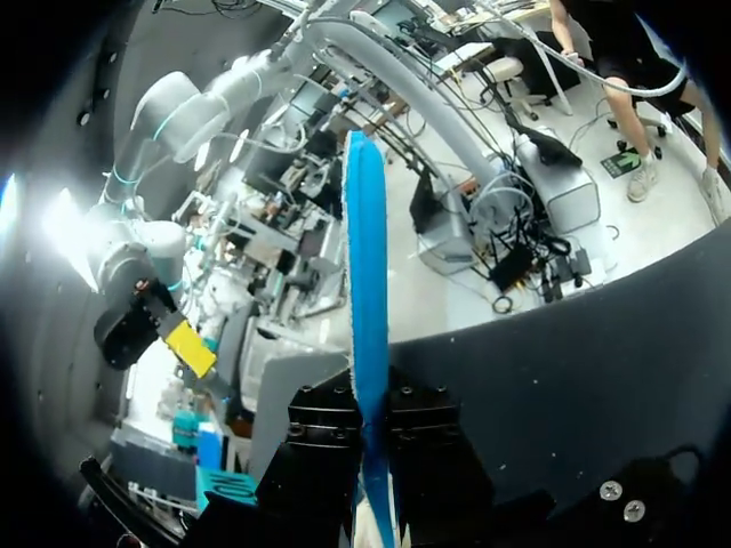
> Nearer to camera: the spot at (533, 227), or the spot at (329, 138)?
the spot at (533, 227)
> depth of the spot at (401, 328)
approximately 4.2 feet
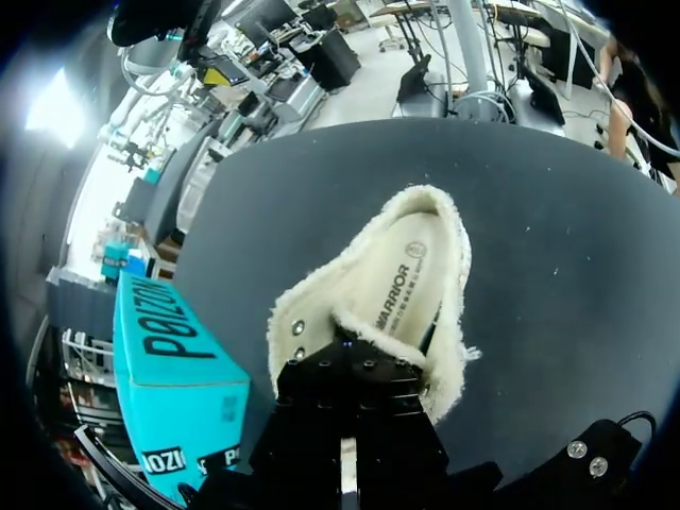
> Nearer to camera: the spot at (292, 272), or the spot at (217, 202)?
the spot at (292, 272)
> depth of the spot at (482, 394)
approximately 0.4 feet
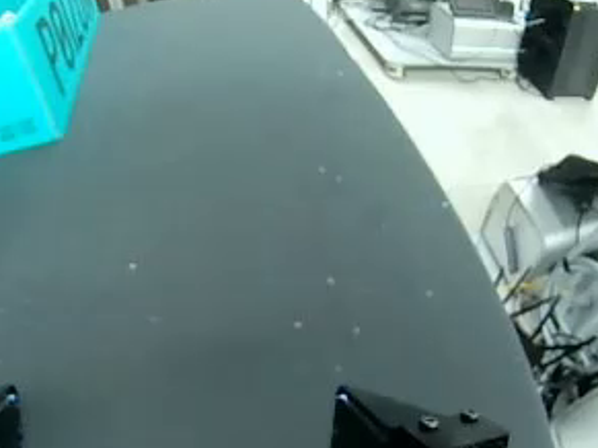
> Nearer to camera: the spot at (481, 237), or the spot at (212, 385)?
the spot at (212, 385)
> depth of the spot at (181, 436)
approximately 0.8 feet
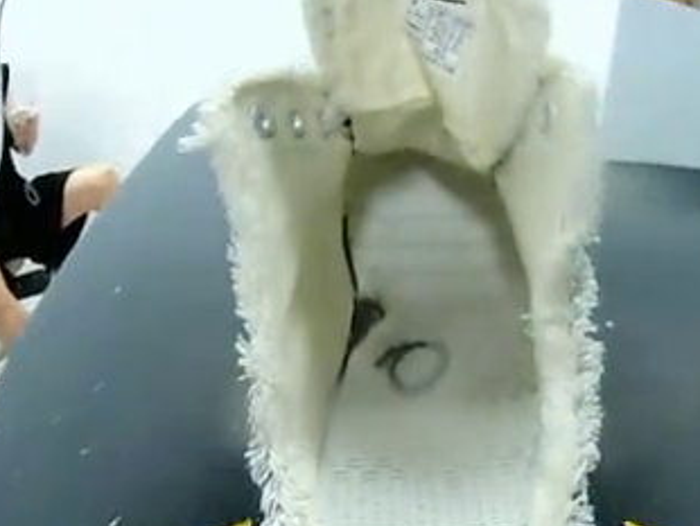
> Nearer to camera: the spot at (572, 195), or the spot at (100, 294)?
the spot at (572, 195)
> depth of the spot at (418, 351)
approximately 0.5 feet
